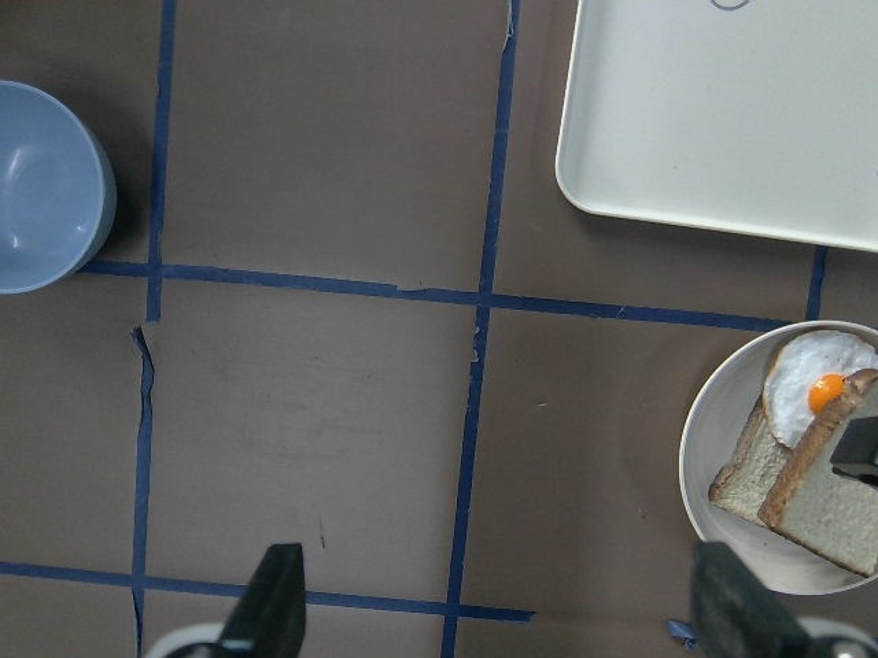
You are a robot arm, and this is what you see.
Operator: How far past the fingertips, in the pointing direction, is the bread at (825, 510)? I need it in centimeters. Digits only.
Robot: 27.5
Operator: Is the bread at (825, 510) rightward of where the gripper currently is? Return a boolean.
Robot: true
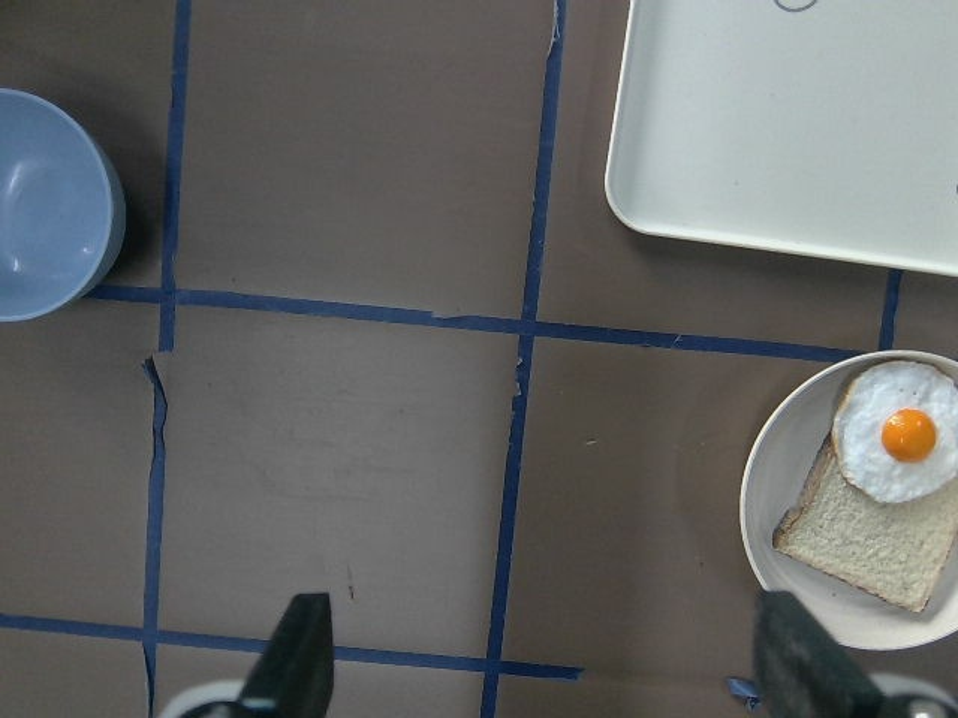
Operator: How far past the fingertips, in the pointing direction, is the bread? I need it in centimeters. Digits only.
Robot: 29.1
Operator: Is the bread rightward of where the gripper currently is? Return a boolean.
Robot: true
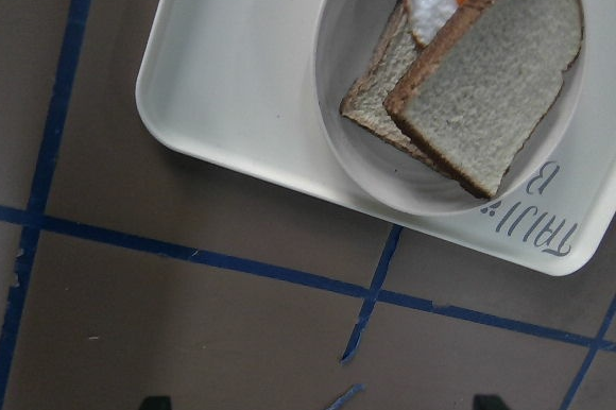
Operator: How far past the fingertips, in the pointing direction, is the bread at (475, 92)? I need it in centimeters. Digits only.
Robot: 16.3
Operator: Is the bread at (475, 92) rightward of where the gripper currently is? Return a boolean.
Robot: true
